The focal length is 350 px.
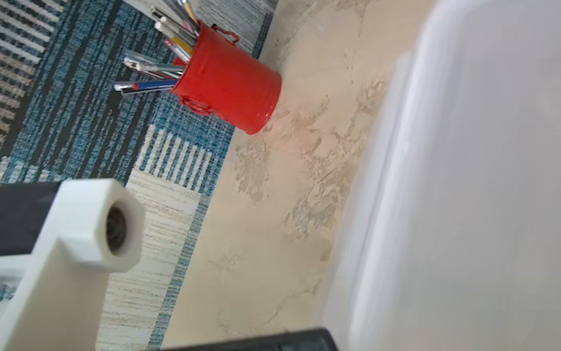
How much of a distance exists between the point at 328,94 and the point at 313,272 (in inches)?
7.44

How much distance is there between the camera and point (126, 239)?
0.14m

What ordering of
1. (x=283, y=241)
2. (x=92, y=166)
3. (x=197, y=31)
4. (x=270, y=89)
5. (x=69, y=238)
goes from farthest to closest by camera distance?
(x=92, y=166) → (x=270, y=89) → (x=197, y=31) → (x=283, y=241) → (x=69, y=238)

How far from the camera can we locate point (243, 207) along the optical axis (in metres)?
0.48

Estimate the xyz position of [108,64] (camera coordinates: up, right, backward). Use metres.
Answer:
(0.150, -0.247, -0.593)

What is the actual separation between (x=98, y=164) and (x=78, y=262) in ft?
1.61

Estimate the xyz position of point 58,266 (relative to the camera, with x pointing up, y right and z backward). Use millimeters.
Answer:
(-29, -72, -132)

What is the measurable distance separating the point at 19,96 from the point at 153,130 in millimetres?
161

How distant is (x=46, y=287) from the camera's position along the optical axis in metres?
0.13

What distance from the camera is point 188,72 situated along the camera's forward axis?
1.493 ft

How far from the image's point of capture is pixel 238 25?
0.67 meters

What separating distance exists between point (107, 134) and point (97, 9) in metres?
0.17

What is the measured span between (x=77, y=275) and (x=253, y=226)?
306 mm

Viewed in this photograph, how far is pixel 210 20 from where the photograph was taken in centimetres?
64.4

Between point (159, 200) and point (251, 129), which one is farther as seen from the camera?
point (159, 200)

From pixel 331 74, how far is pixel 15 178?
1.442 ft

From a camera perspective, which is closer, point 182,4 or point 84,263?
point 84,263

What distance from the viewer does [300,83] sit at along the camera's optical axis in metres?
0.47

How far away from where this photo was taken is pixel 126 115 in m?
0.60

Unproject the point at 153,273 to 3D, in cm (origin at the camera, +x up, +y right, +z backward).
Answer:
(-15.2, -20.1, -61.6)

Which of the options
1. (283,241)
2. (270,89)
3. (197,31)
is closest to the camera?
(283,241)

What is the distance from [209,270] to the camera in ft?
1.62

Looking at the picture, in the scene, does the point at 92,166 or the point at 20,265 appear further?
the point at 92,166
